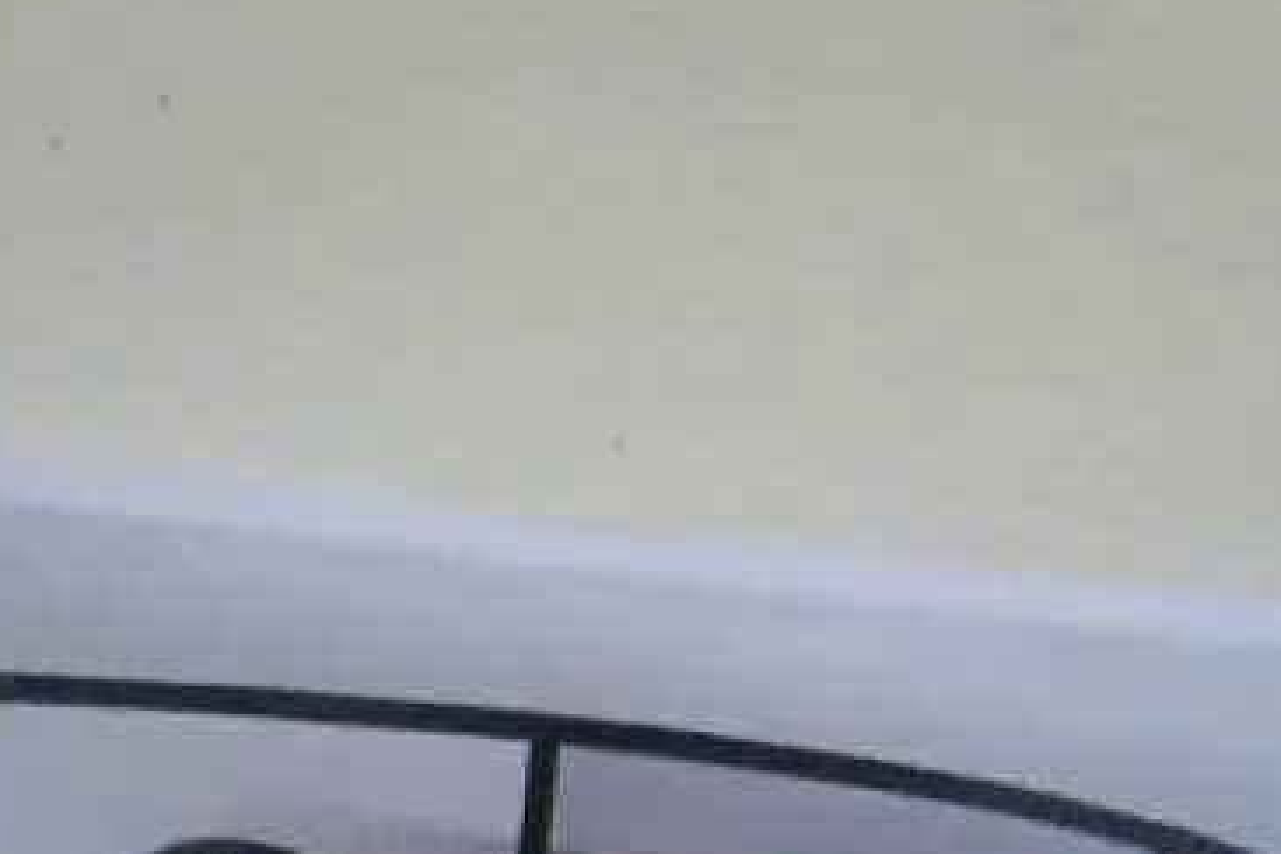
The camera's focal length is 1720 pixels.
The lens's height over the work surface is 13.4 cm.
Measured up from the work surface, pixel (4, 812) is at 0.0 cm.
